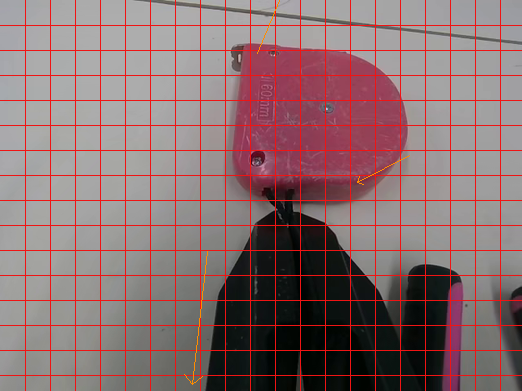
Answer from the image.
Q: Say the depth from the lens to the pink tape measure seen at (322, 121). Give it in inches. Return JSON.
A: {"result_in": 4.0}
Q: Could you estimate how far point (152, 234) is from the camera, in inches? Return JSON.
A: {"result_in": 4.0}
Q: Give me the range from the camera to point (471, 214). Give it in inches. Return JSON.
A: {"result_in": 4.3}
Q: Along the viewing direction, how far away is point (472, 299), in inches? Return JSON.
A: {"result_in": 3.7}
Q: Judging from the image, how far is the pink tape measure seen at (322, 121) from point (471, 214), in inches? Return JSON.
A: {"result_in": 2.4}
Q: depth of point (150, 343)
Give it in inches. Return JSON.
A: {"result_in": 3.5}
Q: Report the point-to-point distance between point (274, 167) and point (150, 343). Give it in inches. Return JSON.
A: {"result_in": 2.4}
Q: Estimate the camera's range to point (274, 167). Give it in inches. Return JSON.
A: {"result_in": 3.7}
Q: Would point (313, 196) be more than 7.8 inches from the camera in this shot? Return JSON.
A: {"result": false}
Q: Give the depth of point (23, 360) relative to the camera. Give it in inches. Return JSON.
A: {"result_in": 3.3}
